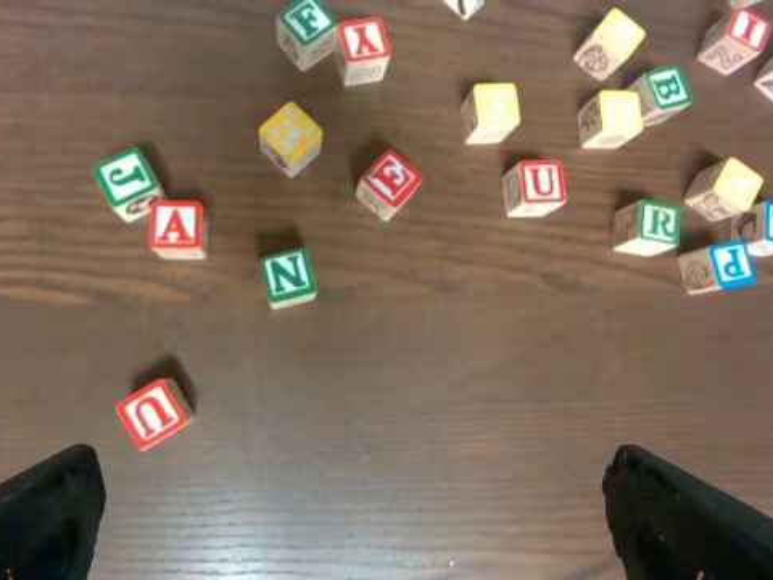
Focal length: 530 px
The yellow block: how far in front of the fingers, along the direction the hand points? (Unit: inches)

11 inches

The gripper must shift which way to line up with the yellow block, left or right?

Left

